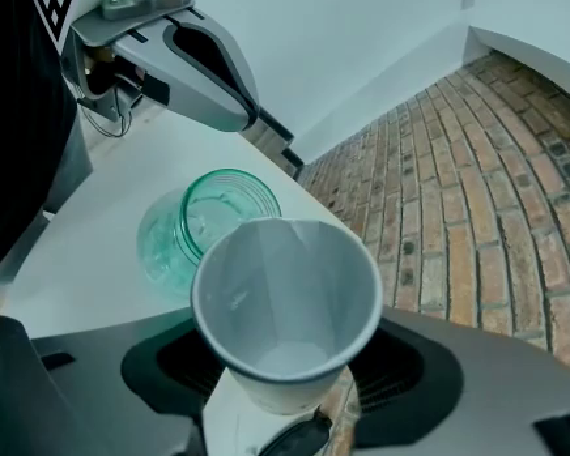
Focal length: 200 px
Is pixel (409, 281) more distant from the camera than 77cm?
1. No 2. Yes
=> 1
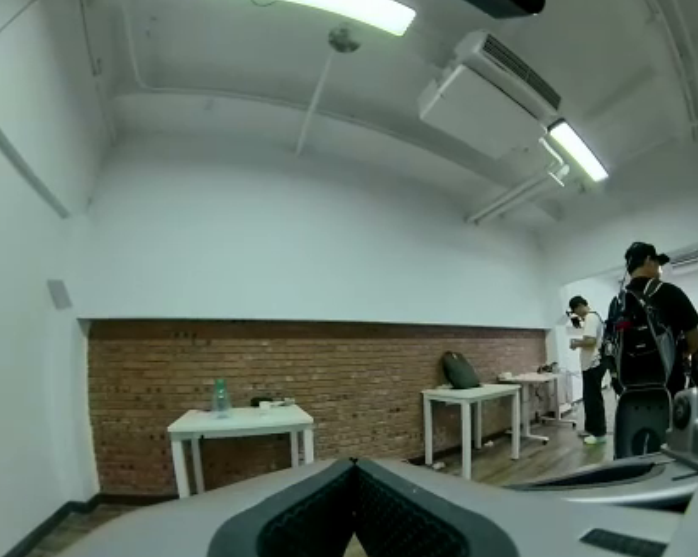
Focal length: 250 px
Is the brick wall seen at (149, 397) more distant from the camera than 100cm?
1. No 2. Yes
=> 2
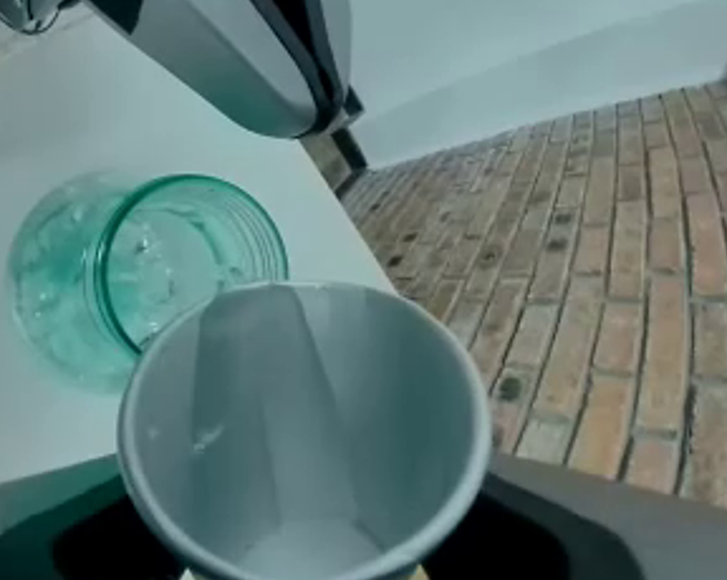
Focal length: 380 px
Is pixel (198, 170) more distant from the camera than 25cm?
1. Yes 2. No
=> 1
